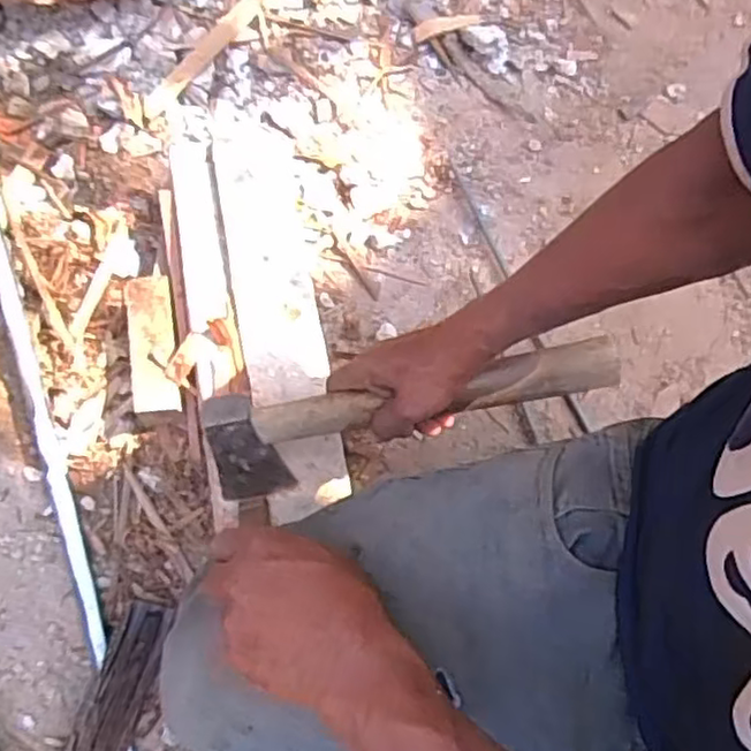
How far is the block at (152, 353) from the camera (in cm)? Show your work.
Opposite edges: (144, 277), (157, 413)
True size ≈ 13.0 cm
Apparent size = sqrt((157 - 144)^2 + (413 - 277)^2) = 137 px
Focal length ≈ 740 px
Distance = focal length * true size / apparent size = 740 * 13.0 / 137 = 70.2 cm
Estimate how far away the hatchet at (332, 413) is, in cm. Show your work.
Opposite edges: (209, 448), (618, 380)
True size ≈ 33.2 cm
Apparent size = sqrt((618 - 209)^2 + (448 - 380)^2) = 415 px
Distance = focal length * true size / apparent size = 740 * 33.2 / 415 = 59.2 cm
